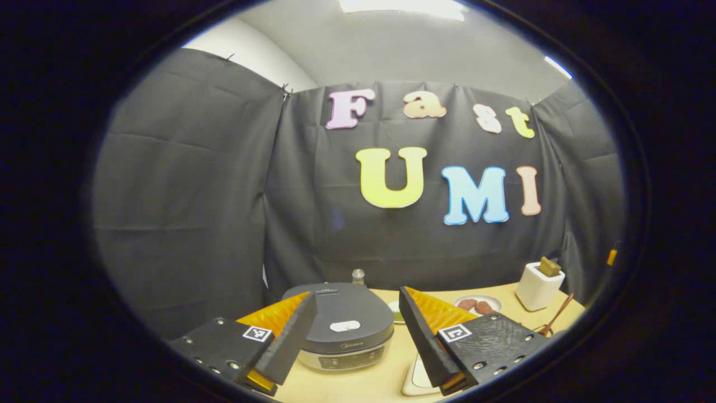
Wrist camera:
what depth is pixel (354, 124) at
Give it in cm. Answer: About 92.0 centimeters
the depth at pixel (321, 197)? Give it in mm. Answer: About 888 millimeters
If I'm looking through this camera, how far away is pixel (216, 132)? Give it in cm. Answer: About 62.3 centimeters
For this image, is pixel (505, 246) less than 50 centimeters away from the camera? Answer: No
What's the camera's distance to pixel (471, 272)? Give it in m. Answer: About 0.699 meters
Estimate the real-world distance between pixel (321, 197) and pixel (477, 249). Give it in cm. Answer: About 83.8 centimeters
